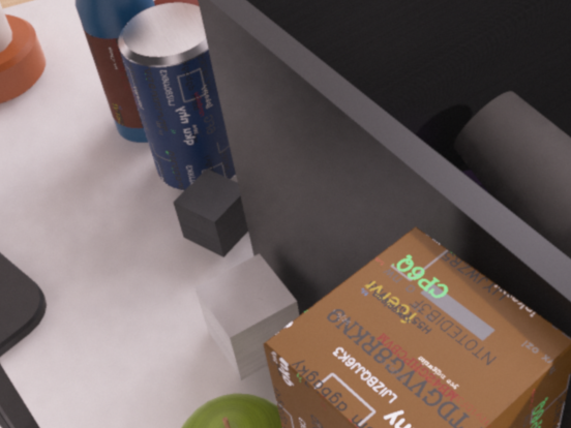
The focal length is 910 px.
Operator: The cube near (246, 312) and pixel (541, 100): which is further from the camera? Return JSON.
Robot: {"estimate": "pixel (541, 100)"}
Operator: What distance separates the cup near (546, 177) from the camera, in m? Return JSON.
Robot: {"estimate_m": 0.52}
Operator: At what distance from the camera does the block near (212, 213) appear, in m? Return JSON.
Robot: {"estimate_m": 0.59}
